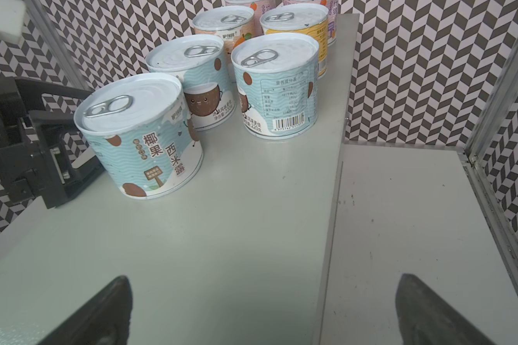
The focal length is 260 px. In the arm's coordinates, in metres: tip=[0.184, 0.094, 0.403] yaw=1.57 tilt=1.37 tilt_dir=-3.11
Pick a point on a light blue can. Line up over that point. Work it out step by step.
Light blue can: pixel (275, 60)
Where the gripper would land: (274, 343)
Offset right in the picture ~ 0.019 m
Offset up in the picture ~ 0.160 m
Picture right, in the arm's axes = (cos(yaw), sin(yaw)) = (cos(1.57), sin(1.57)) = (0.001, 1.000)
Picture up, in the arm's axes = (-sin(yaw), cos(yaw)) = (-1.000, 0.001)
Move = offset right * picture right + offset up * picture up = 0.019 * (0.001, 1.000) + 0.160 * (-1.000, 0.001) = (-0.160, 0.019) m
New position = tip + move = (0.184, 0.094) + (-0.160, 0.019) = (0.024, 0.113) m
Length of the move = sqrt((-0.160)**2 + 0.019**2) = 0.161 m
Lined up before moving (within 0.02 m)? 0.161 >= 0.02, so no
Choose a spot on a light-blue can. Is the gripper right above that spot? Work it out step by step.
Light-blue can: pixel (132, 120)
Where the gripper would land: (274, 343)
Offset right in the picture ~ -0.081 m
Offset up in the picture ~ 0.104 m
Picture right, in the arm's axes = (cos(yaw), sin(yaw)) = (cos(1.57), sin(1.57)) = (0.001, 1.000)
Picture up, in the arm's axes = (-sin(yaw), cos(yaw)) = (-1.000, 0.001)
Move = offset right * picture right + offset up * picture up = -0.081 * (0.001, 1.000) + 0.104 * (-1.000, 0.001) = (-0.104, -0.081) m
New position = tip + move = (0.184, 0.094) + (-0.104, -0.081) = (0.080, 0.013) m
Length of the move = sqrt((-0.104)**2 + (-0.081)**2) = 0.132 m
Lined up (within 0.02 m)? 0.132 >= 0.02, so no
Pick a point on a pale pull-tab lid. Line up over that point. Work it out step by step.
Pale pull-tab lid: pixel (101, 109)
Where the gripper would land: (274, 343)
Offset right in the picture ~ -0.113 m
Offset up in the picture ~ 0.125 m
Picture right, in the arm's axes = (cos(yaw), sin(yaw)) = (cos(1.57), sin(1.57)) = (0.001, 1.000)
Picture up, in the arm's axes = (-sin(yaw), cos(yaw)) = (-1.000, 0.001)
Move = offset right * picture right + offset up * picture up = -0.113 * (0.001, 1.000) + 0.125 * (-1.000, 0.001) = (-0.125, -0.113) m
New position = tip + move = (0.184, 0.094) + (-0.125, -0.113) = (0.059, -0.019) m
Length of the move = sqrt((-0.125)**2 + (-0.113)**2) = 0.169 m
Lined up before moving (within 0.02 m)? 0.169 >= 0.02, so no
